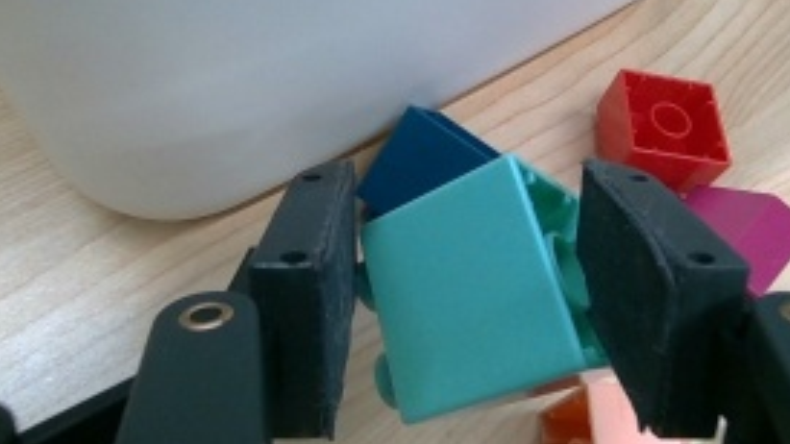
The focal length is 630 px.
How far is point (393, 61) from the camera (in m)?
0.152
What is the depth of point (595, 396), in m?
0.131
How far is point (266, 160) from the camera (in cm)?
15.3
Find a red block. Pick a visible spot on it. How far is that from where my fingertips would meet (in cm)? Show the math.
Where the fingertips would meet: pixel (460, 218), depth ≈ 11.4 cm
Red block: pixel (658, 113), depth ≈ 19.5 cm
Forward = object depth - fingertip depth = 19.5 - 11.4 = 8.1 cm
Right of the fingertips ≈ 6.9 cm
Down from the fingertips ≈ -2.7 cm
Straight-line distance = √(forward² + right² + down²) = √(8.1² + 6.9² + (-2.7)²) = 11.0 cm
